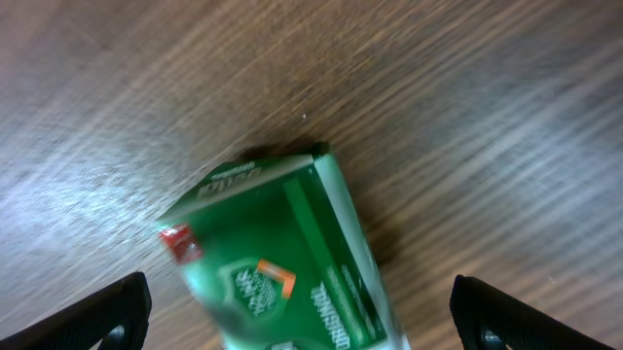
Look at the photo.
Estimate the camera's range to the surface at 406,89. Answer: The camera is separated from the surface at 406,89 by 10.0 cm.
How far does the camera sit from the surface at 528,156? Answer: The depth at the surface at 528,156 is 10.5 cm.
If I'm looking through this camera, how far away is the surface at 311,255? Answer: The surface at 311,255 sits 8.7 cm from the camera.
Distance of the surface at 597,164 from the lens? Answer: The surface at 597,164 lies at roughly 10.5 cm from the camera.
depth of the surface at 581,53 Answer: Seen from the camera, the surface at 581,53 lies at a depth of 9.6 cm.
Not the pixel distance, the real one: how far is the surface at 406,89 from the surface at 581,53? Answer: The surface at 581,53 lies at a distance from the surface at 406,89 of about 5.4 cm.
